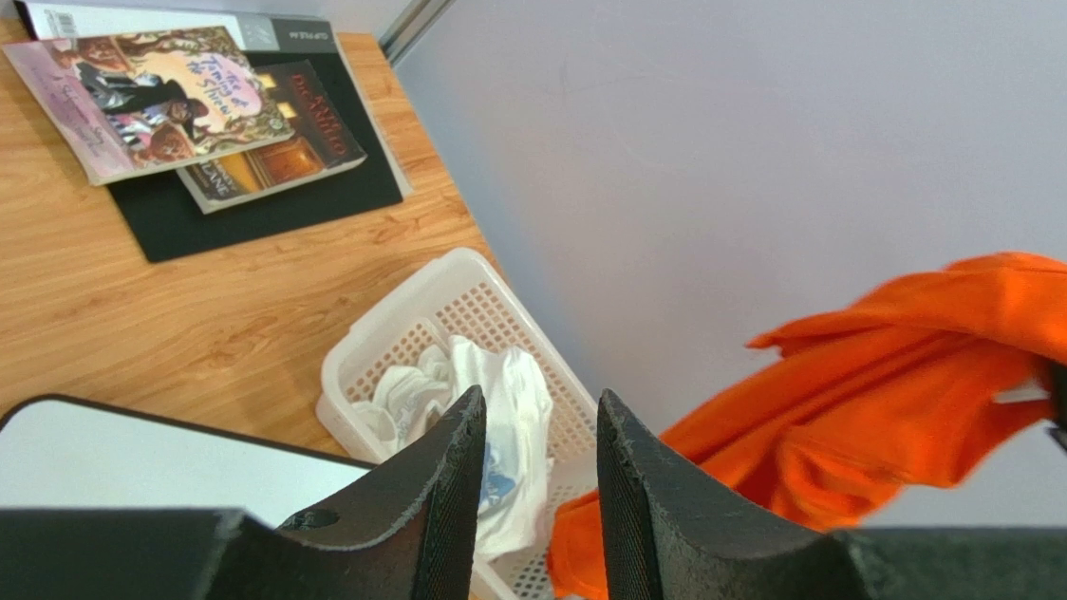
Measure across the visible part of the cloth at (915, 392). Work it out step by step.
Physical size ≈ 11.6 cm
Opposite edges: (874, 291), (953, 484)
Size in pixels = √((953 - 874)² + (484 - 291)²) = 209 px
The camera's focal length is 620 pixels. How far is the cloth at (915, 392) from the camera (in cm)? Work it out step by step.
Depth = focal length · physical size / size in pixels = 620 · 11.6 / 209 = 34.4 cm
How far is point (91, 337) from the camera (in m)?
0.489
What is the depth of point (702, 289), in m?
0.781
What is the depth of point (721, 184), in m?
0.724
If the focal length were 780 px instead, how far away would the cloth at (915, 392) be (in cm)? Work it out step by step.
Depth = focal length · physical size / size in pixels = 780 · 11.6 / 209 = 43.3 cm
